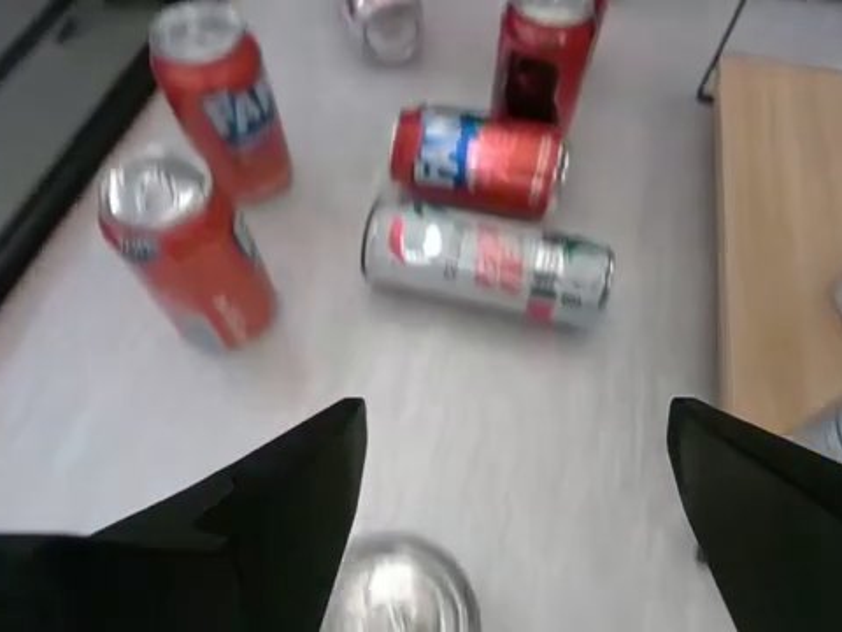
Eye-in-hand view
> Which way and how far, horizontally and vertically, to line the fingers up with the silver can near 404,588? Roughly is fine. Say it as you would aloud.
Left by one inch, down by four inches.
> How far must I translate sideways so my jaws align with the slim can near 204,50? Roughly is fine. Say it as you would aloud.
Left by six inches.
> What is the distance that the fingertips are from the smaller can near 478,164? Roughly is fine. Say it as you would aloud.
Twelve inches.
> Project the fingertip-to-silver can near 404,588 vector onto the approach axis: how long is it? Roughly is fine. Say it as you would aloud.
Two inches.
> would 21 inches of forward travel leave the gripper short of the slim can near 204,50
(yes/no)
No.
